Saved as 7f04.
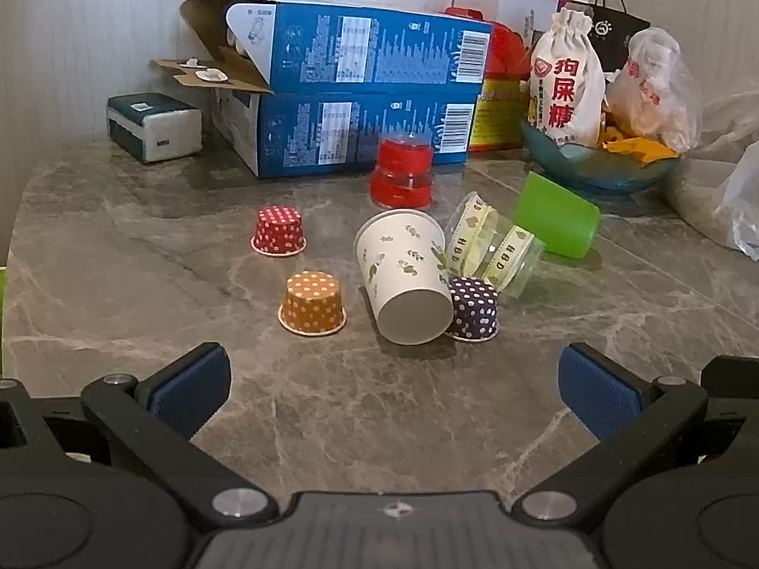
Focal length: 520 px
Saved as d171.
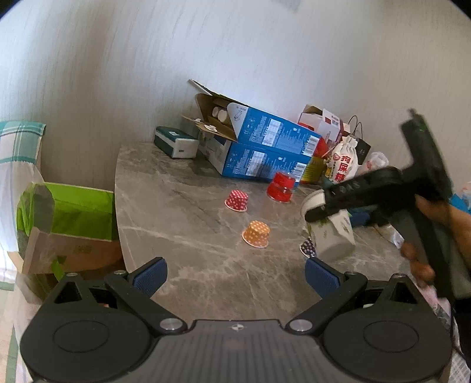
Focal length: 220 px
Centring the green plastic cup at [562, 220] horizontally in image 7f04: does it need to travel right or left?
left
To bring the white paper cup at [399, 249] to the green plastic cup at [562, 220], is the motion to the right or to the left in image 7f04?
right
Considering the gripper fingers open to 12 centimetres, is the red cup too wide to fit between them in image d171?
no
